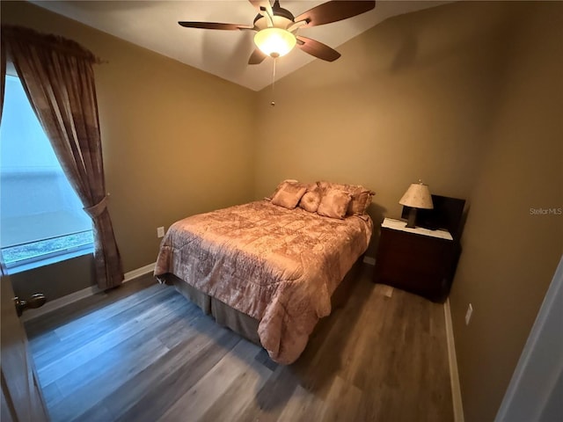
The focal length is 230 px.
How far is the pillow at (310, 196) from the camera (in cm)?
281.1
